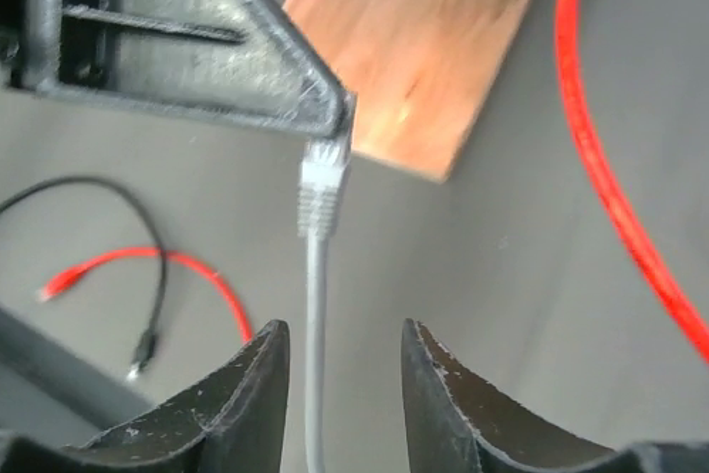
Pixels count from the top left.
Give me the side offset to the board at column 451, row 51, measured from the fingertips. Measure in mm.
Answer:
85 millimeters right.
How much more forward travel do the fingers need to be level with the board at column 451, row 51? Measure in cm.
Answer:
36.5 centimeters.
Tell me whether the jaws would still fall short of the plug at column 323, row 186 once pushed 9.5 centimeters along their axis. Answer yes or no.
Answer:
No.
